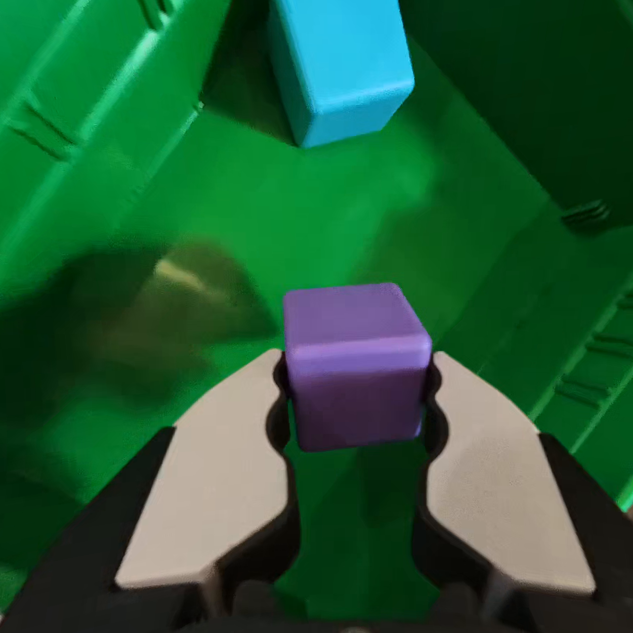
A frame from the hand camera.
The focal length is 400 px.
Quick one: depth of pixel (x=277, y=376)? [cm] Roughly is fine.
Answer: 12 cm.
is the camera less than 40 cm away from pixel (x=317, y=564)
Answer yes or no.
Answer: Yes.
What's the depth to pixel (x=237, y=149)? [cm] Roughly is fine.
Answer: 19 cm.
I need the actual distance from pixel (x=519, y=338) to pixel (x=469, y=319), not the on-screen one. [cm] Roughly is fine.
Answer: 3 cm.
